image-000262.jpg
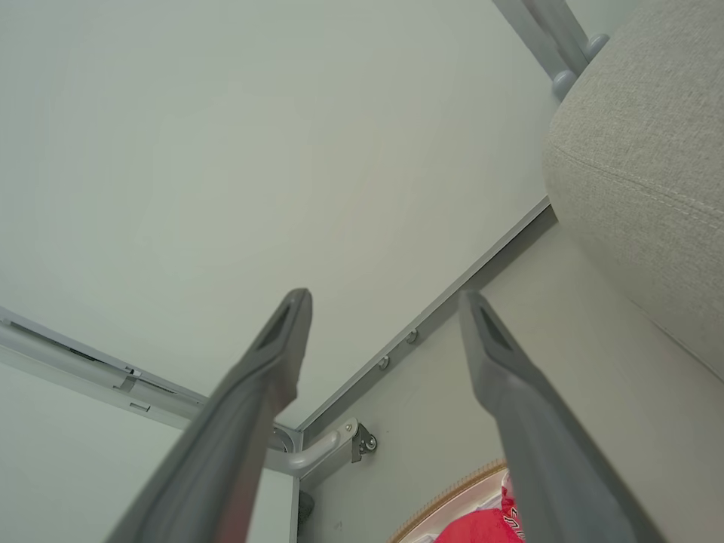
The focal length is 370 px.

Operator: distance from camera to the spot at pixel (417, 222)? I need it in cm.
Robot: Seen from the camera, the spot at pixel (417, 222) lies at a depth of 69.8 cm.
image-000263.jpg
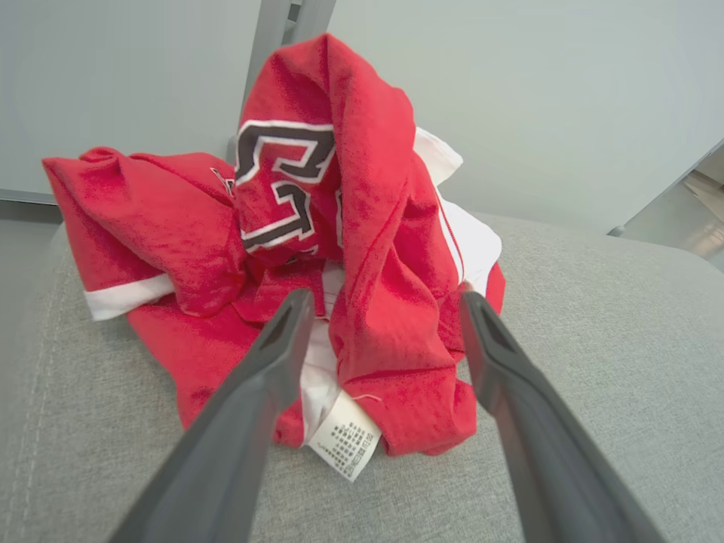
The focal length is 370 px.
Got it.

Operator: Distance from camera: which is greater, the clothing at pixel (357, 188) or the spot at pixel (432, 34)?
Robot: In this photo, of the clothing at pixel (357, 188) and the spot at pixel (432, 34), the more distant one is the spot at pixel (432, 34).
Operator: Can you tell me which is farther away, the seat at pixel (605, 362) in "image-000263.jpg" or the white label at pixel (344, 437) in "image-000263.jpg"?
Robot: For the seat at pixel (605, 362) in "image-000263.jpg" versus the white label at pixel (344, 437) in "image-000263.jpg", the deeper object is the seat.
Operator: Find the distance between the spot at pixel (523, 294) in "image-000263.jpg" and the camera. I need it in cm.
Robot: The spot at pixel (523, 294) in "image-000263.jpg" lies at roughly 33.8 cm from the camera.
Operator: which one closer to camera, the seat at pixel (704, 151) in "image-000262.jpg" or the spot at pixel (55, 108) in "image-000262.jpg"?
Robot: Of the seat at pixel (704, 151) in "image-000262.jpg" and the spot at pixel (55, 108) in "image-000262.jpg", the shallower in depth is the seat at pixel (704, 151) in "image-000262.jpg".
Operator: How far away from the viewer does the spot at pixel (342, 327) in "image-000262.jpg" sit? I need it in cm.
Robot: The spot at pixel (342, 327) in "image-000262.jpg" appears at a camera distance of 81.2 cm.
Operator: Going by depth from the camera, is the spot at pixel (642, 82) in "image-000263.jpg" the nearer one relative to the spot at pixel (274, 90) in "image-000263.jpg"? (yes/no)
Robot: No
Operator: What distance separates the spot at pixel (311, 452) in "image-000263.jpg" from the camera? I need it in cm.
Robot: Relative to the camera, the spot at pixel (311, 452) in "image-000263.jpg" sits at a depth of 17.8 cm.
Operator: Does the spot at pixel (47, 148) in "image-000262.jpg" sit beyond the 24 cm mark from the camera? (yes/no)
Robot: Yes
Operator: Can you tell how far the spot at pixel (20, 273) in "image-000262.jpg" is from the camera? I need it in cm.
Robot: Seen from the camera, the spot at pixel (20, 273) in "image-000262.jpg" lies at a depth of 66.9 cm.
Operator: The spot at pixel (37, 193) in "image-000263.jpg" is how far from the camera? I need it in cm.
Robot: The depth of the spot at pixel (37, 193) in "image-000263.jpg" is 53.8 cm.
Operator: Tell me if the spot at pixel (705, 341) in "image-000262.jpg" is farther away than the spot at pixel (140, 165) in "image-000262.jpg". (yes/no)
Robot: No
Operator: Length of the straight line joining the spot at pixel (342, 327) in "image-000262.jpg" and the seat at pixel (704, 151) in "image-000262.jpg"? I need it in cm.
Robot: A string stretched from the spot at pixel (342, 327) in "image-000262.jpg" to the seat at pixel (704, 151) in "image-000262.jpg" would measure 68.2 cm.
